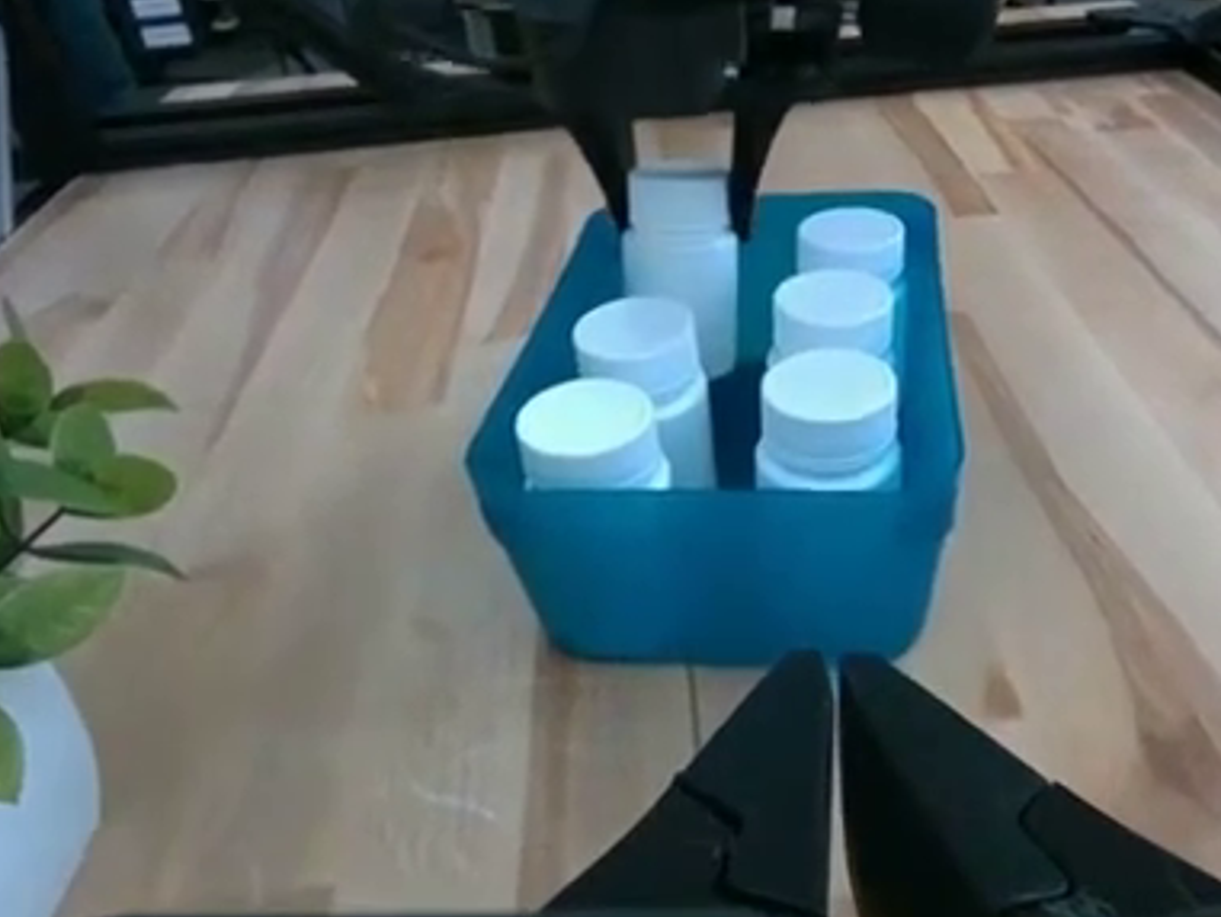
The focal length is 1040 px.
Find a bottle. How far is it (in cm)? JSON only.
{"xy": [828, 450], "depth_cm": 26.3}
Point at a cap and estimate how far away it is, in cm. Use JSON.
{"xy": [584, 421], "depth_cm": 26.9}
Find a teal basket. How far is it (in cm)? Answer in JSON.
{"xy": [729, 578], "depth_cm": 26.7}
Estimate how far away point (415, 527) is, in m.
0.357
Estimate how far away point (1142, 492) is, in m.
0.347
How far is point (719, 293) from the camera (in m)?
0.361
